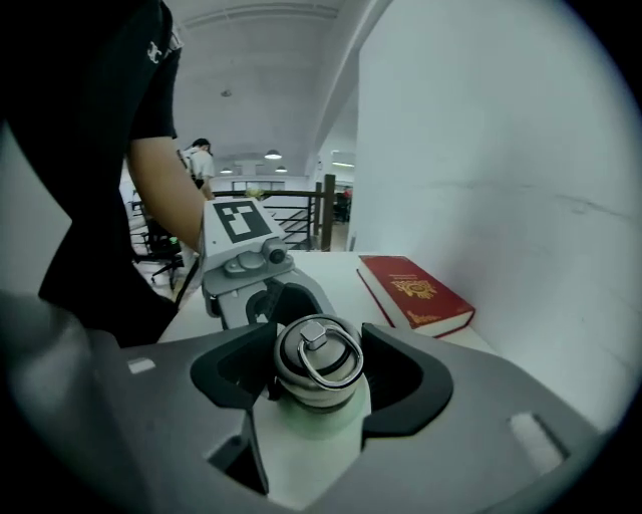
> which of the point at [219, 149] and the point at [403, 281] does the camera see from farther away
The point at [219, 149]
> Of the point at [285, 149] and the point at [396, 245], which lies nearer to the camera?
The point at [396, 245]
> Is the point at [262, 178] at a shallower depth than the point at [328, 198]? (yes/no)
No
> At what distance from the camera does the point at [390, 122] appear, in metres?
Approximately 0.46 m
